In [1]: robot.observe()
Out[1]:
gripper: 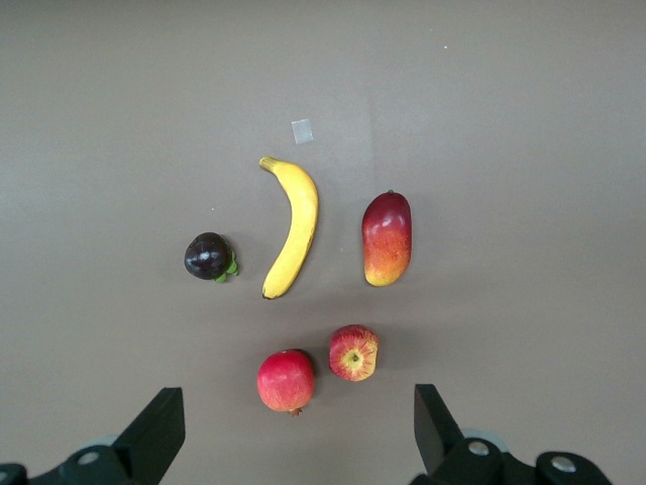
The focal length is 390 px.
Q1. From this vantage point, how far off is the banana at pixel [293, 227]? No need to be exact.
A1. 509 mm

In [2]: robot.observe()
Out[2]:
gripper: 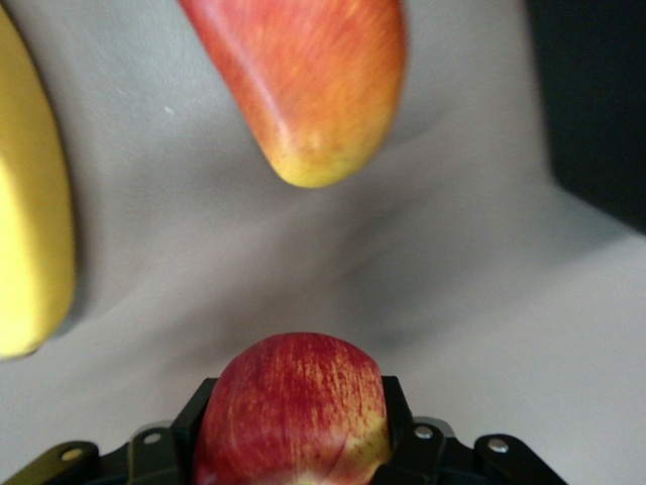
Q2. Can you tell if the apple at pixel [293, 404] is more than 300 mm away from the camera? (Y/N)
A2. N

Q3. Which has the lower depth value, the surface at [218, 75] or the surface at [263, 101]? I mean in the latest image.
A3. The surface at [263, 101]

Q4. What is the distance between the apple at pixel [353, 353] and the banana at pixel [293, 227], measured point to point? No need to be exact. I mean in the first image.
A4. 177 mm

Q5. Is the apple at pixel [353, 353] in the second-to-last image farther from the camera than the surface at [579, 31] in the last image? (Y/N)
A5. Y

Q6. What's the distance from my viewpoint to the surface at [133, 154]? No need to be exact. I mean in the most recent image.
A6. 159 mm

